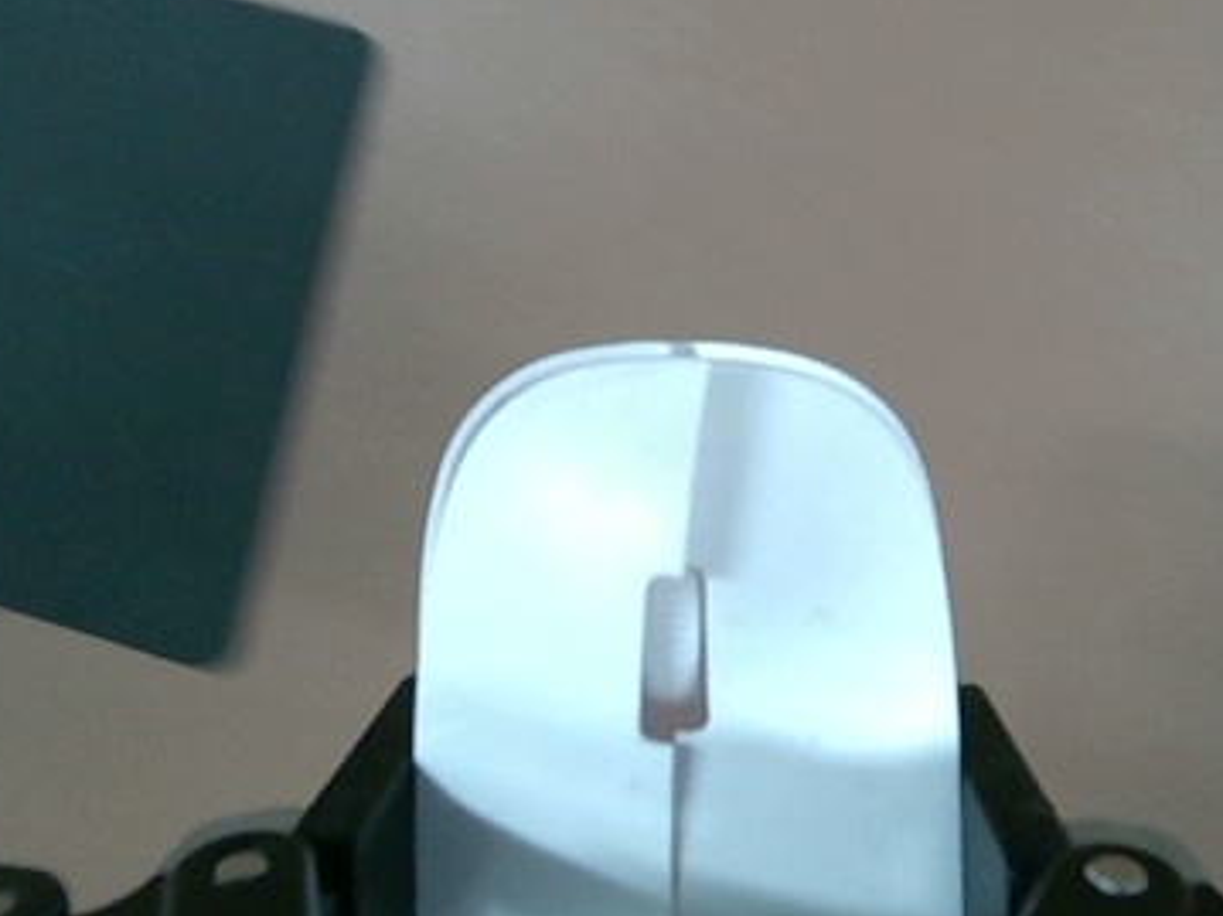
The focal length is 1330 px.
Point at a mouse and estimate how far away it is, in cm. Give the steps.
Pixel: (686, 750)
Opposite edges: (417, 715), (955, 715)
Apparent size = 955 − 417 = 538 px
True size ≈ 5.2 cm
Depth = focal length × true size / apparent size = 1330 × 5.2 / 538 = 12.9 cm
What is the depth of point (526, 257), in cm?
40.2
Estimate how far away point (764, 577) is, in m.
0.128
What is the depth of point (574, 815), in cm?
12.6
